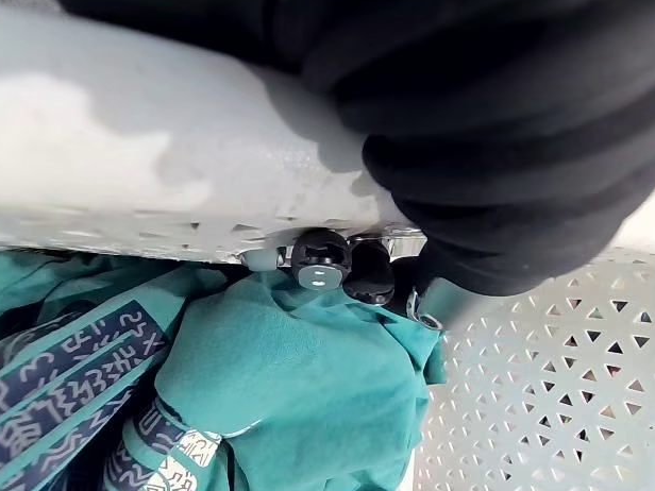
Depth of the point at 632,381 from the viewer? 149 mm
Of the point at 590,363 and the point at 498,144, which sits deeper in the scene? the point at 590,363
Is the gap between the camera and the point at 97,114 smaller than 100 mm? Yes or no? yes
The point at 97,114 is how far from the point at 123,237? 42 mm
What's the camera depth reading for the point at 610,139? 47 mm
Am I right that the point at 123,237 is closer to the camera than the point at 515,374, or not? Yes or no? yes
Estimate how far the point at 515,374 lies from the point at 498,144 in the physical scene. 194 mm
